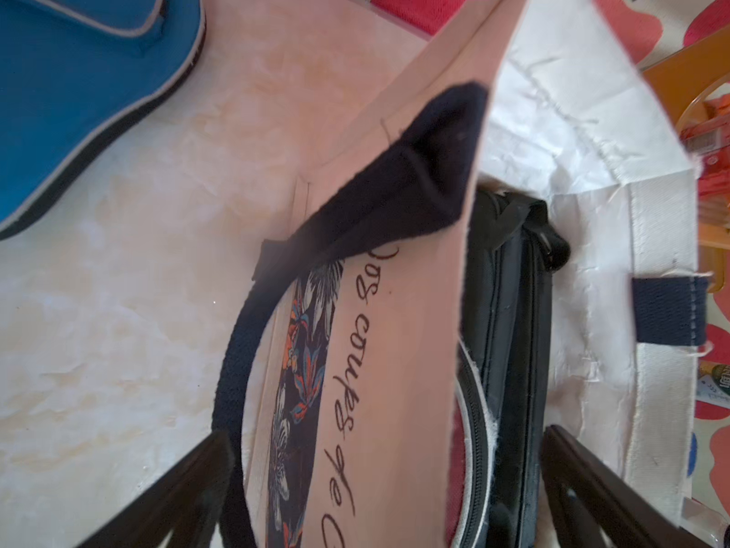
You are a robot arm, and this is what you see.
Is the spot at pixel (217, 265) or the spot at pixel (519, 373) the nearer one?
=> spot at pixel (519, 373)
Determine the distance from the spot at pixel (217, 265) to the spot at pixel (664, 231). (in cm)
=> 33.1
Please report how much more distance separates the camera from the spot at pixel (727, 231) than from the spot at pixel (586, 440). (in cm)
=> 10.7
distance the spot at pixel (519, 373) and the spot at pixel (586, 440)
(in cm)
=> 7.6
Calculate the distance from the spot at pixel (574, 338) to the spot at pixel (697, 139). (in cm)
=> 21.6
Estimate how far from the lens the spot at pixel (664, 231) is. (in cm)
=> 15.8
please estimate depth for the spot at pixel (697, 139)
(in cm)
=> 25.1
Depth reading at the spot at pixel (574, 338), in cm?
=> 20.7
